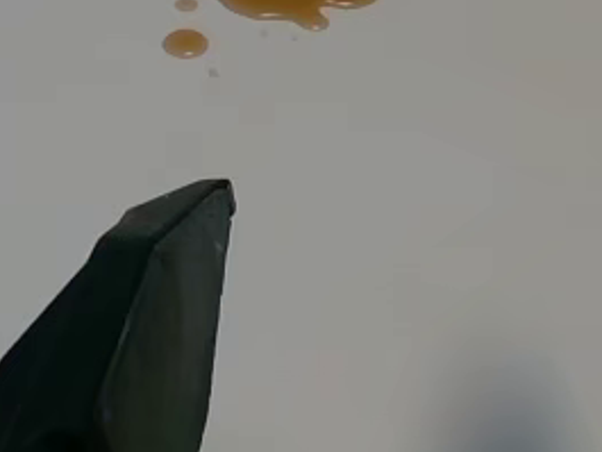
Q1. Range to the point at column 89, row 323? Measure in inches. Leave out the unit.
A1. 3.7

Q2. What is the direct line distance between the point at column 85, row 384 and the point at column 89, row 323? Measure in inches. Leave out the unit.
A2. 0.3

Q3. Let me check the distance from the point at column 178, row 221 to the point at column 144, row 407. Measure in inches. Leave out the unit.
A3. 1.0

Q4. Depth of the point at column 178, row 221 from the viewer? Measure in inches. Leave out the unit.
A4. 4.4

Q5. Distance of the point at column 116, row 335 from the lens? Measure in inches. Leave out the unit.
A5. 3.6

